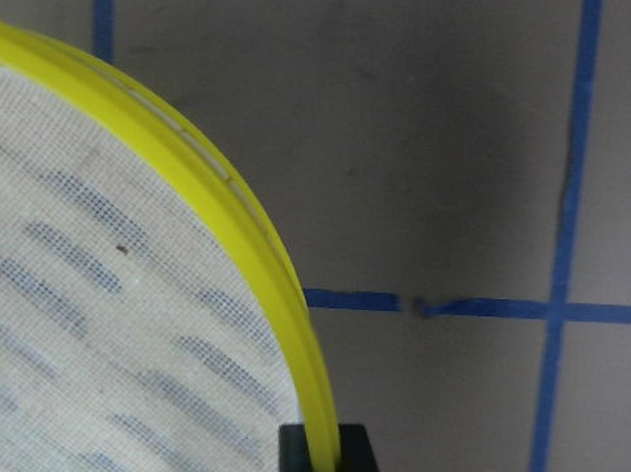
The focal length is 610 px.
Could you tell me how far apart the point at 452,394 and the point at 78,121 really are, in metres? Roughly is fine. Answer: 0.26
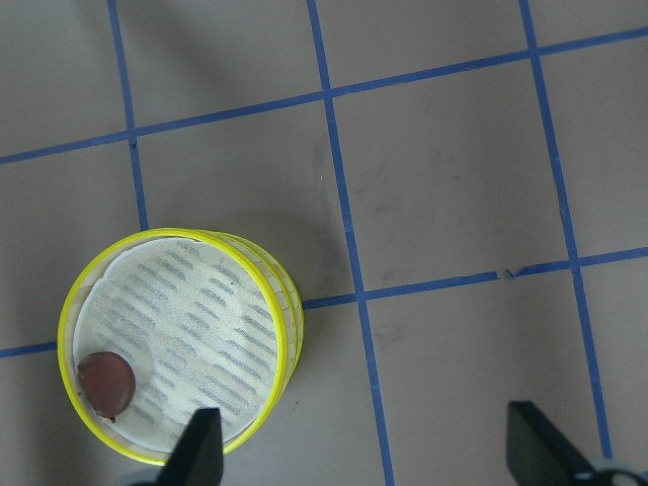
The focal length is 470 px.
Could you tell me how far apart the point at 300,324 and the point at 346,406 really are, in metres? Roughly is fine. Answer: 0.12
